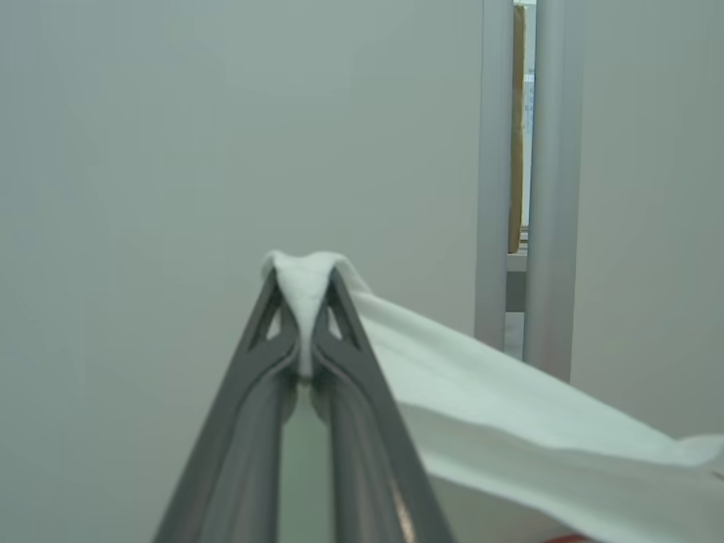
Say which is nearer to the lens: the point at [566, 324] or the point at [225, 13]. point at [225, 13]
Based on this photo, what's the distance between the point at [516, 319] and the metal post at pixel [553, 160], in centimetres? Number only. 14.2
Camera distance of the point at [625, 343], in centimetres? Number only. 44.9
Which one is more in the foreground, the point at [161, 223] or the point at [516, 319]? point at [161, 223]
Tell me the distance between the point at [512, 185] and the point at [225, 13]. Use centimetres. Number only. 29.0
Camera distance of the point at [661, 101], in centimetres? Number only. 44.8
How far back from the lens is the metal post at pixel [553, 160], in centimetres? Number only. 44.1
Does the point at [512, 185] lie beyond 30 cm of the camera? Yes or no? yes
